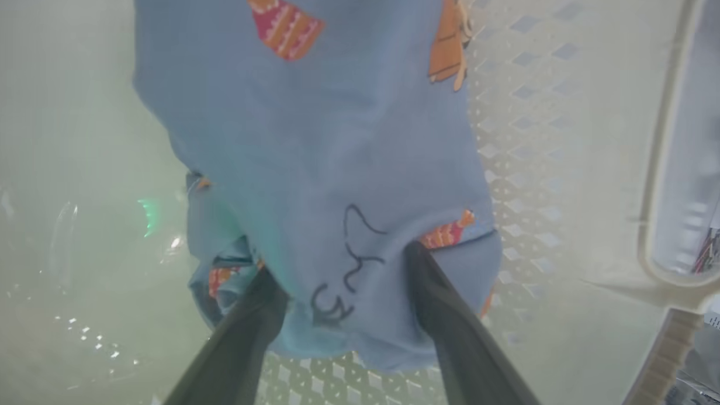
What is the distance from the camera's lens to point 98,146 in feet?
0.506

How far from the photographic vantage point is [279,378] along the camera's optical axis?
173 millimetres

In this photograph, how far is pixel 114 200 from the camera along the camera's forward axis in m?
0.163

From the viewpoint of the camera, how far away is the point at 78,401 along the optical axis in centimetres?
14.5

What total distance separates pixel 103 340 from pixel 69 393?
1.24 inches

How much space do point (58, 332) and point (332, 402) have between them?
0.162 m

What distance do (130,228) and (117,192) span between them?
0.075ft

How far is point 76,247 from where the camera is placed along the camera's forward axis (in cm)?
16.0

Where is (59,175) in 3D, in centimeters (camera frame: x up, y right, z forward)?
(1.5, -16.7, 15.0)

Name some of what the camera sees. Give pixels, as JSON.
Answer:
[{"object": "clothes", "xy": [312, 141]}]

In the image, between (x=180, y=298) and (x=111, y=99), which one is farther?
(x=180, y=298)

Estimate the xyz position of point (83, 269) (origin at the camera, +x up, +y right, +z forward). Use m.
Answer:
(-0.040, -0.165, 0.163)

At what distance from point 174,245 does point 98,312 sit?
0.060 m

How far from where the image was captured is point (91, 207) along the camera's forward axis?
15.9 centimetres

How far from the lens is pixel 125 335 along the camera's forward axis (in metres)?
0.177

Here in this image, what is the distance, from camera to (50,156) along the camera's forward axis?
0.476 ft
